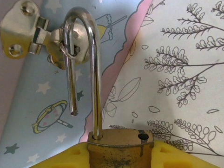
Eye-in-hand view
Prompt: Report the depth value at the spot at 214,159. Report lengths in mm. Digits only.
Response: 76

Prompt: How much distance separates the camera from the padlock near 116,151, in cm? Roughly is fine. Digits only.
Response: 8

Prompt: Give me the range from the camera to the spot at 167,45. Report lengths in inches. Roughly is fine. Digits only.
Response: 4

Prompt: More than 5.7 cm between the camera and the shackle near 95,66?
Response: yes

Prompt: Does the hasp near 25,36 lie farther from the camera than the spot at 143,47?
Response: no

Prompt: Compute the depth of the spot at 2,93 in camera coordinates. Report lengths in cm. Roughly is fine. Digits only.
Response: 8

